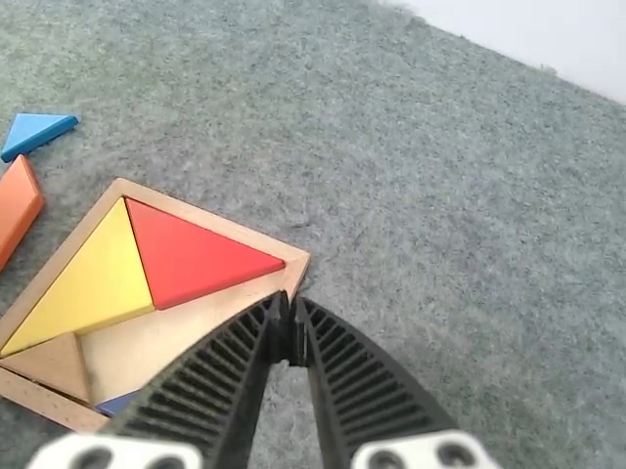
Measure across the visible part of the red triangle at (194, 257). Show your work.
Physical size ≈ 4.4 cm
Edges: (175, 305), (206, 229)
Size in pixels = √((206 − 175)² + (305 − 229)²) = 82 px
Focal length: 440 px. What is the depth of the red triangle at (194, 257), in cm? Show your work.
Distance = focal length × physical size / size in pixels = 440 × 4.4 / 82 = 23.6 cm
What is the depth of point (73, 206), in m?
0.25
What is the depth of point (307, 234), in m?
0.26
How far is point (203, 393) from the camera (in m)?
0.09
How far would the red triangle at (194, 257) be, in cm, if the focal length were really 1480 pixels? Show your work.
Distance = focal length × physical size / size in pixels = 1480 × 4.4 / 82 = 79.4 cm
